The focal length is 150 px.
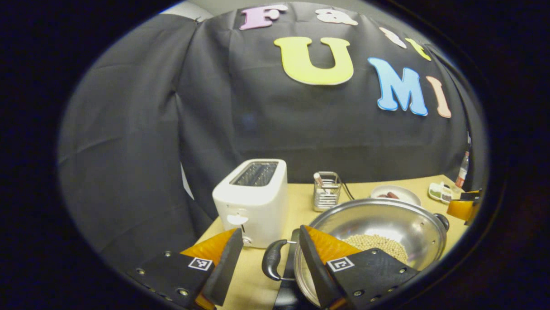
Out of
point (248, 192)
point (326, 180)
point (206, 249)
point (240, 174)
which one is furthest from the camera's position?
point (326, 180)

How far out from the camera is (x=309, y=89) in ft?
1.670

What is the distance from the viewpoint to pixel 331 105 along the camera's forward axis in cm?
51.9

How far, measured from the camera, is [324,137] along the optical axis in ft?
1.845

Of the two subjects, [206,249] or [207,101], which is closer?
[206,249]

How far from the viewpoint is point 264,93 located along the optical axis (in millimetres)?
537

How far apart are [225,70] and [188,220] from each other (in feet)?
2.772

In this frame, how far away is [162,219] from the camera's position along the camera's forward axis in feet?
1.481

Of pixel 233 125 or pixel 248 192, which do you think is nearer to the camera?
pixel 248 192

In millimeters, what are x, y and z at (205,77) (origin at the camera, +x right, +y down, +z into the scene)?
(-323, -416, 533)

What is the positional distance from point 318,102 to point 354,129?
7.81 inches

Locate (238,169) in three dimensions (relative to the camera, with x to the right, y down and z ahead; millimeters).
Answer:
(-90, 39, 345)

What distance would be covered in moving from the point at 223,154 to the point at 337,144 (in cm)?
50.6

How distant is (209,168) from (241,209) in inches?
19.84

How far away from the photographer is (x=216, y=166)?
650mm

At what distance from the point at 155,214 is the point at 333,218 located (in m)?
0.689

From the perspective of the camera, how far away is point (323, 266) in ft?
0.205

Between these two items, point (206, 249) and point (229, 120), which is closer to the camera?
point (206, 249)

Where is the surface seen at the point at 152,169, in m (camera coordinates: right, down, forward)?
(-0.529, 0.065, 0.454)

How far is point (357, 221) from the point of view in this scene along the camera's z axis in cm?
24.3

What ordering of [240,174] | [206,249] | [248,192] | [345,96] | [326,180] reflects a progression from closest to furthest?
[206,249]
[248,192]
[240,174]
[326,180]
[345,96]

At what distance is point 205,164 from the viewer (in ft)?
2.136

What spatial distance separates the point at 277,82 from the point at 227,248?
0.599m
